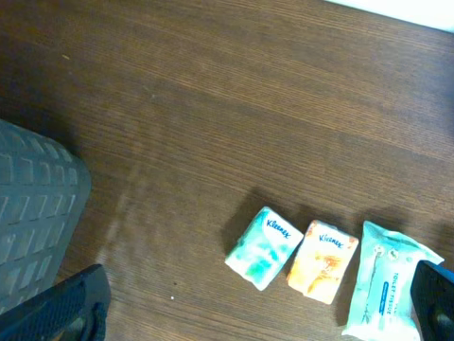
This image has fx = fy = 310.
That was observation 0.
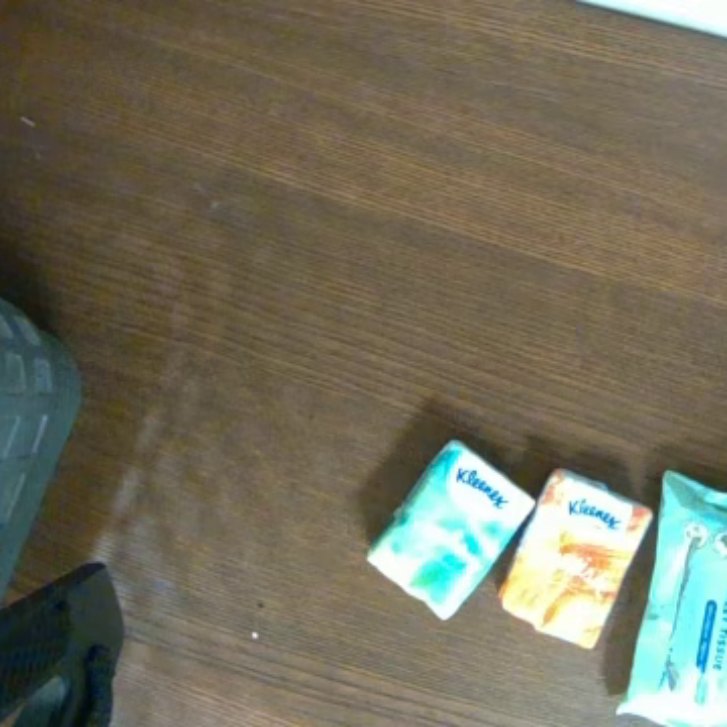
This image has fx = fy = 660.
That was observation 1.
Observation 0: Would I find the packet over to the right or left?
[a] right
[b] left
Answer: [a] right
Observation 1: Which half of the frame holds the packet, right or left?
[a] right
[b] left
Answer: [a] right
